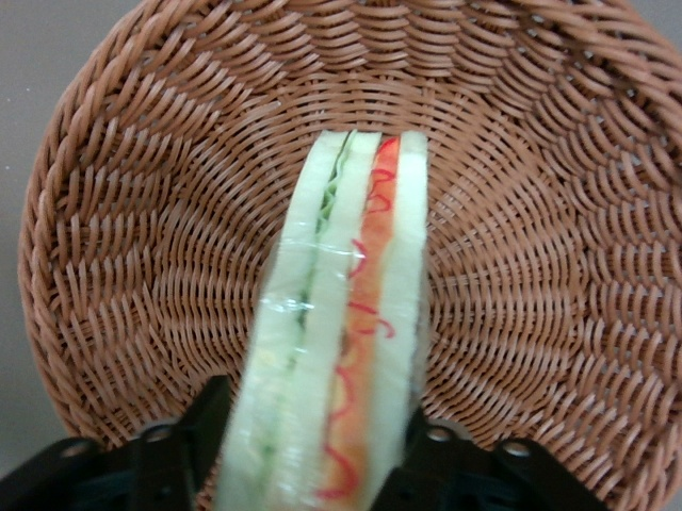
<question>To fix the centring error on the basket seen at (161,212), should the camera be rotated right or left?</question>
<answer>Left.</answer>
<question>If a hook dragged the basket seen at (161,212) horizontally until it lined up with the picture's centre, would it move left or right?</question>
<answer>Right.</answer>
